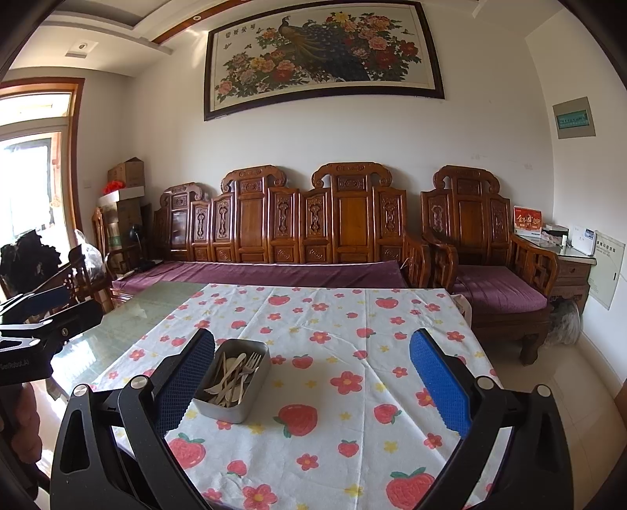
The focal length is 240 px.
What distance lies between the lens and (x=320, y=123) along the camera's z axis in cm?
145.5

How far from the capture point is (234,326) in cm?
71.2

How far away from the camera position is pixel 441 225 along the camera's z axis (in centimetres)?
139.9

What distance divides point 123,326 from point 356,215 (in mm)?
1411

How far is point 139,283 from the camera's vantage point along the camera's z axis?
1375 millimetres

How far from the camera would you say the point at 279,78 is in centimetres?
136.7

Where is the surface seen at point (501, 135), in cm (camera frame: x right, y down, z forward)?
(137.8, -93.7, 115.8)

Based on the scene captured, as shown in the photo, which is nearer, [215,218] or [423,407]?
[423,407]

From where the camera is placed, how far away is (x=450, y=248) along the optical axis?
92.5 centimetres

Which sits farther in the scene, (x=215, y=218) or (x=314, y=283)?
(x=215, y=218)

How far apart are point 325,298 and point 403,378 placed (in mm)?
444

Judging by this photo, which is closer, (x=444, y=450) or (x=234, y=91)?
(x=444, y=450)

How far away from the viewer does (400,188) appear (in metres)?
1.481

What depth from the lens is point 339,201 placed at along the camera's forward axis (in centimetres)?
153.3

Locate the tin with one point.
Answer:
(231, 400)

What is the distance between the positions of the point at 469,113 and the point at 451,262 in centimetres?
120.9

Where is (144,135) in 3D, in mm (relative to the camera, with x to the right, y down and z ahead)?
(-1695, -1303, 1736)

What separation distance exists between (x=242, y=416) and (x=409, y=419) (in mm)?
316
